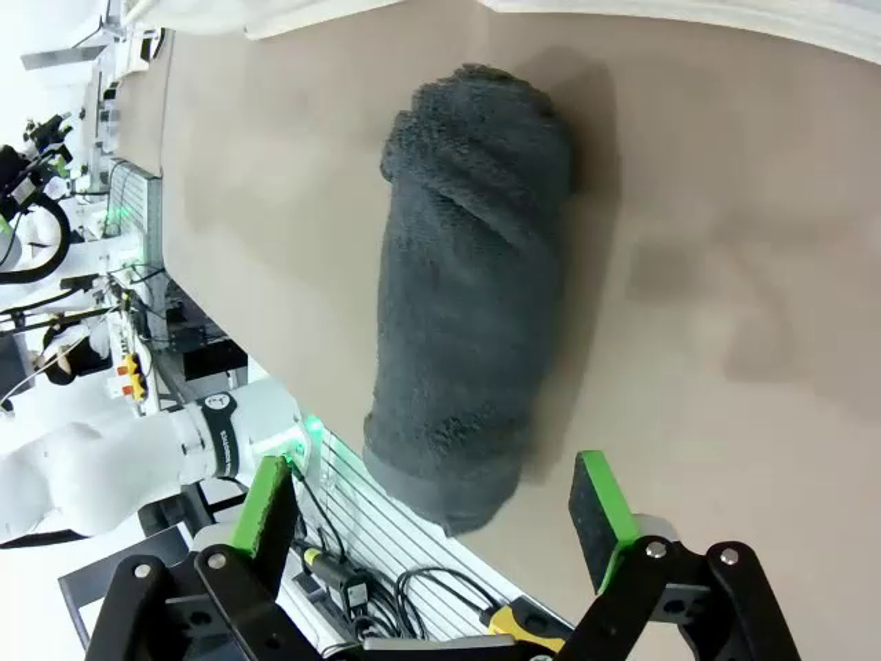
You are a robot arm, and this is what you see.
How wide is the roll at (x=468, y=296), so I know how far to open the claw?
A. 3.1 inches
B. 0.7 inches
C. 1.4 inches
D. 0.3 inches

A

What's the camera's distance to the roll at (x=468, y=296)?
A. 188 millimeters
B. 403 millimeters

A

